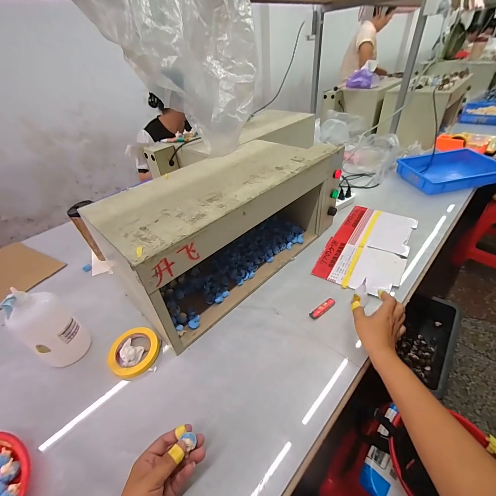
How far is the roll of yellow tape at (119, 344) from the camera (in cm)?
57.5
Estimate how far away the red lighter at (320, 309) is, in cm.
63.5
